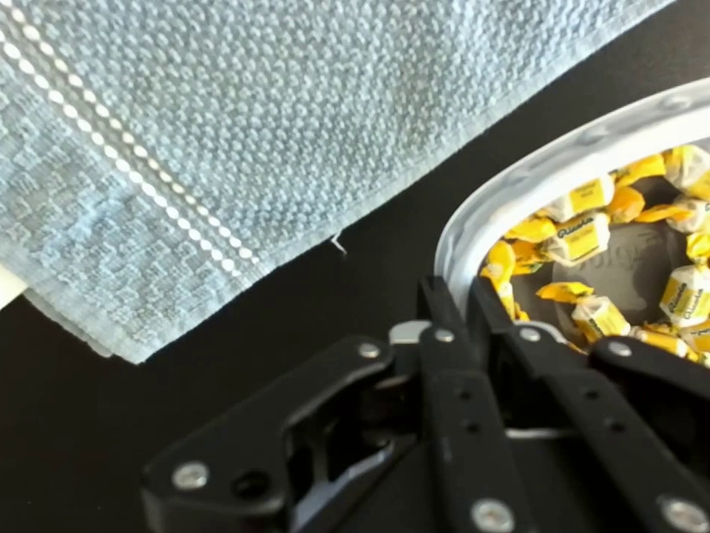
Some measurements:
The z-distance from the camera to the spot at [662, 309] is 0.205m.
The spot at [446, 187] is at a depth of 0.205m.
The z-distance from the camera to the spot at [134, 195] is 0.189m.
